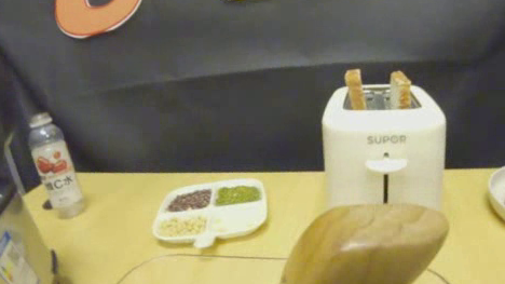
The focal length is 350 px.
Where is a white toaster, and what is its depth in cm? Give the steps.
Position in the image: (381, 142)
Endpoints: (323, 144), (445, 148)
Size in the image = sqrt((445 - 323)**2 + (148 - 144)**2) = 122 px
True size ~ 11.6 cm
Distance from the camera = focal length * true size / size in the image = 350 * 11.6 / 122 = 33.3 cm
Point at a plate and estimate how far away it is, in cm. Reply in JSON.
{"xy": [208, 222], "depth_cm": 44.2}
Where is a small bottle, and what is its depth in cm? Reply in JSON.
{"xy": [45, 136], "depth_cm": 43.6}
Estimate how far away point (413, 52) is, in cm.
58.7
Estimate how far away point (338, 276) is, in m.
0.067
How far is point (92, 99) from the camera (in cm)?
68.8
